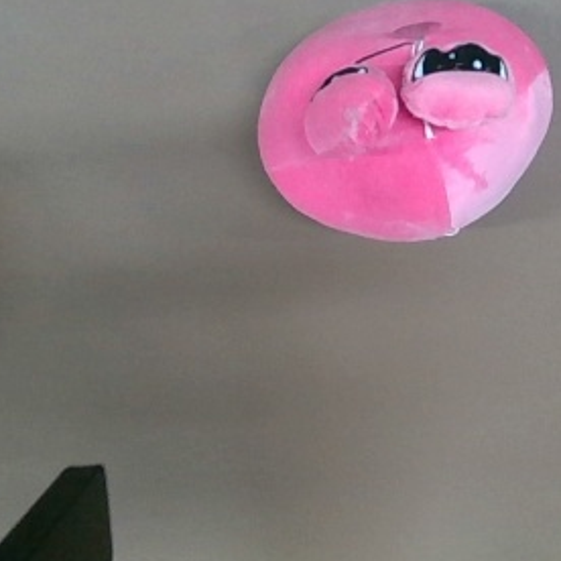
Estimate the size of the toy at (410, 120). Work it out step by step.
Real size ≈ 17.9 cm
Edges: (259, 120), (549, 120)
Size in the image = 549 − 259 = 290 px
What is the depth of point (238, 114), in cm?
57.8
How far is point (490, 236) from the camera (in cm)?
59.3
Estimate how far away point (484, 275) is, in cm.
59.9
